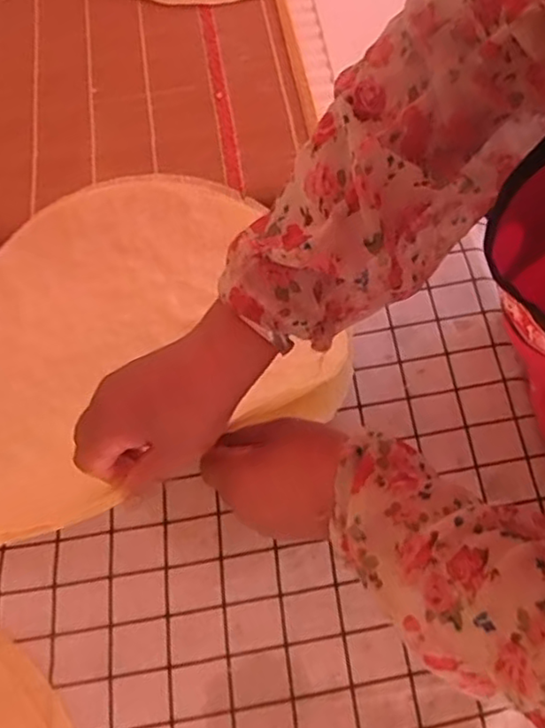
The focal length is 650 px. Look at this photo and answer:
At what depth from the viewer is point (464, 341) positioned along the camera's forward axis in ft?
1.837

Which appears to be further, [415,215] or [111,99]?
[111,99]

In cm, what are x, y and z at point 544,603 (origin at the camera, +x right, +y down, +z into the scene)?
(12.5, 10.9, 29.1)

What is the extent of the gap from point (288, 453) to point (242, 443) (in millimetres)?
33

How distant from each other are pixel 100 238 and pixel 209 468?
0.307 metres

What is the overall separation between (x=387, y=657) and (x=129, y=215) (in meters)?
0.443

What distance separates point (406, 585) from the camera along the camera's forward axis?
33.1cm

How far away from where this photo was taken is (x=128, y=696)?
47.2 cm

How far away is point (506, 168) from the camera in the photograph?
35.6 cm

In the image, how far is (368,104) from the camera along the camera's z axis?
339 millimetres

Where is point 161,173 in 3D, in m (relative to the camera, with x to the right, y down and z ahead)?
(-0.108, -0.190, 0.642)

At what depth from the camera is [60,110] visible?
70.4 cm

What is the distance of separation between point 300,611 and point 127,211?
1.284 feet

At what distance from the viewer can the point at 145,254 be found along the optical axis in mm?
622

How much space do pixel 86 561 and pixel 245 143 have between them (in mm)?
418

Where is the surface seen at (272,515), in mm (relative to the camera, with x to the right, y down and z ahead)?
(1, 90, 392)

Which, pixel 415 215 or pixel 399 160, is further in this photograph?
pixel 415 215

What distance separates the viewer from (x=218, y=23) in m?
0.734

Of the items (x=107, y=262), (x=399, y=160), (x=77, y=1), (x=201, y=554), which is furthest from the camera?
(x=77, y=1)

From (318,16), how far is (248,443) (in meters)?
0.564

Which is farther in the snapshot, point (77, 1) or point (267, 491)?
point (77, 1)

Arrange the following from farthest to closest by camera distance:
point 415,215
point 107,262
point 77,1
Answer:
point 77,1, point 107,262, point 415,215

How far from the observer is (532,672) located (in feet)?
0.938
